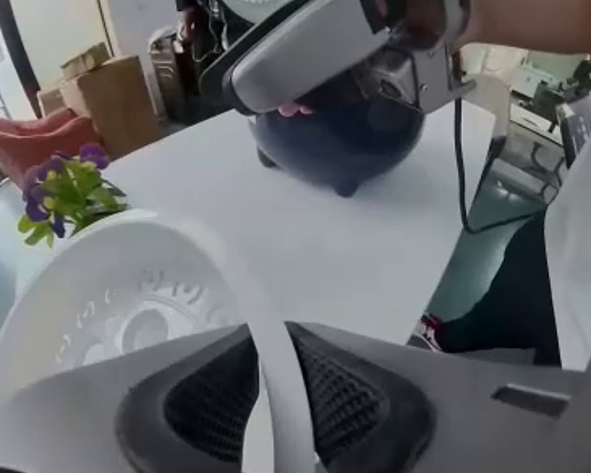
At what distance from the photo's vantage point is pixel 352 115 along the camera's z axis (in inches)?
10.02

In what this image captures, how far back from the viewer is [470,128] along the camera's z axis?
21.62 inches

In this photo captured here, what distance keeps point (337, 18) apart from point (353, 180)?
269mm

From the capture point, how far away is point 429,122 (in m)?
0.56

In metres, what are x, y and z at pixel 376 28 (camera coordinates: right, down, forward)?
(0.039, -0.091, 0.085)

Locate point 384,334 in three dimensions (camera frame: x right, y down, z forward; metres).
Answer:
(0.091, 0.100, 0.241)

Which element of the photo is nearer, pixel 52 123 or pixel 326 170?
pixel 326 170

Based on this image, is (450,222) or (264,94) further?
(450,222)

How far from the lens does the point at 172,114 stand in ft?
7.03

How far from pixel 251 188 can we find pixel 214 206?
68 millimetres

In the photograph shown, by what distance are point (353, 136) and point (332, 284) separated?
6.79 inches

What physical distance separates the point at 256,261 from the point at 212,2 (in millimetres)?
1718

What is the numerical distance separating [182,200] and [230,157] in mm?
134

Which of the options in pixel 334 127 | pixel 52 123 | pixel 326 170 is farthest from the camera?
pixel 52 123

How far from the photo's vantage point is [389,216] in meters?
0.34

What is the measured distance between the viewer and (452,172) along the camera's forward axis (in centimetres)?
41.7

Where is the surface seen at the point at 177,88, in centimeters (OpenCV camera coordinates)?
(-104.9, -132.7, 179.2)

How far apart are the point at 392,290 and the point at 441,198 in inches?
7.83

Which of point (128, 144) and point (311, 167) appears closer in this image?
point (311, 167)

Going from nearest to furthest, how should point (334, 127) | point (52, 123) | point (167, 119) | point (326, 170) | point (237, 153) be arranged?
1. point (334, 127)
2. point (326, 170)
3. point (237, 153)
4. point (52, 123)
5. point (167, 119)

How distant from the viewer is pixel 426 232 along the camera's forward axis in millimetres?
324

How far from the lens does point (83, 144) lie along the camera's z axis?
1.06 metres

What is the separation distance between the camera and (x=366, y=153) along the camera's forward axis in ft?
0.94
